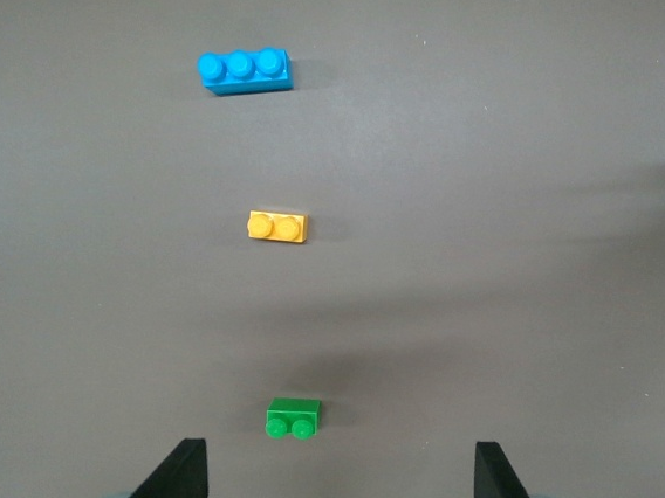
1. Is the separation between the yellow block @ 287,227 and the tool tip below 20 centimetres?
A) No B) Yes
A
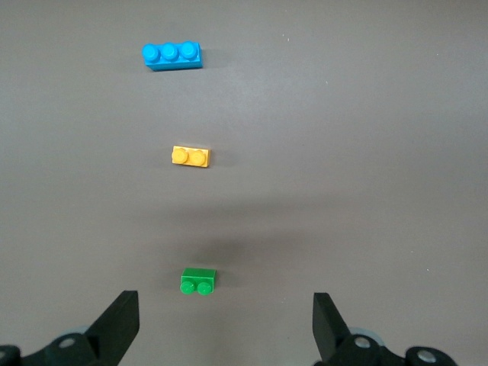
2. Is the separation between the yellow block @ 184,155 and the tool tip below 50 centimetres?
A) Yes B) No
A
